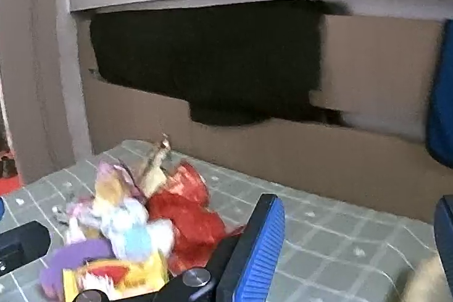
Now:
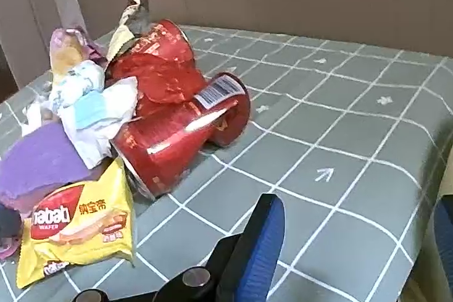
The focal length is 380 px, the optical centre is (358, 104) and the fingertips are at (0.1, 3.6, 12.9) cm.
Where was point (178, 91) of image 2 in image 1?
[207, 234]
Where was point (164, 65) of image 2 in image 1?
[188, 205]
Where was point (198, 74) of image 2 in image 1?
[216, 216]
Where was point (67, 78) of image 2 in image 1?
[118, 210]
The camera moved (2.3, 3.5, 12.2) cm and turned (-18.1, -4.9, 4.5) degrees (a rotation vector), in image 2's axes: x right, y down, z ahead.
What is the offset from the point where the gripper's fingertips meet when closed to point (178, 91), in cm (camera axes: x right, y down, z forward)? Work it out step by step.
Match in image 1: (207, 234)
Lens distortion: noticeable, but triangulation still works here
Corrected for the turn = (207, 234) rotated by (18.1, 4.9, -4.5) degrees = (256, 117)
Parallax in x = 256 - 178 = 78 px
Pixels from centre = 256 - 358 = -102 px
Depth = (focal length × move right - pixels from centre × move ahead) / parallax = (380 × 2.3 - (-102) × 12.2) / 78 = (874 - (-1244.4)) / 78 = 2118.4 / 78 = 27.2 cm
Right of the camera ≈ -14.1 cm
Down from the camera ≈ -1.0 cm
Offset = (right, down, depth) - fingertips = (-14.1, -1.0, 27.2) - (0.1, 3.6, 12.9) = (-14.2, -4.6, 14.3) cm
Between the fingers? no
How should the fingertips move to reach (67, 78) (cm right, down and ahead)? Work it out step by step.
Match in image 1: (118, 210)
Lens distortion: too large to triangulate
Depth by eye ≈ 23.9 cm
Right of the camera ≈ -23.4 cm
Down from the camera ≈ -2.0 cm
Offset = (right, down, depth) - fingertips = (-23.4, -2.0, 23.9) - (0.1, 3.6, 12.9) = (-23.5, -5.6, 11.0) cm
Between the fingers? no
